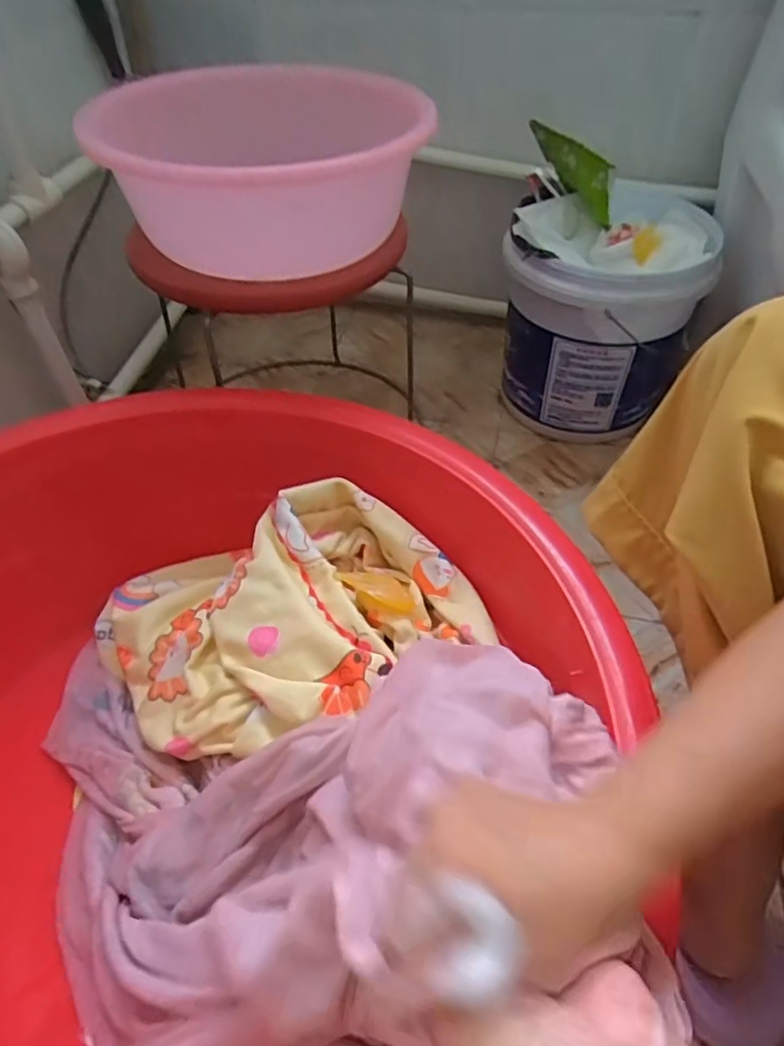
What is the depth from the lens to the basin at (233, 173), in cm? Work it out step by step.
Edge pixels: (73, 128), (437, 128)
Actual size parallel to the image plane ≈ 35.7 cm
Size in pixels = 437 - 73 = 364 px
Focal length ≈ 630 px
Depth = focal length × actual size / size in pixels = 630 × 35.7 / 364 = 61.8 cm
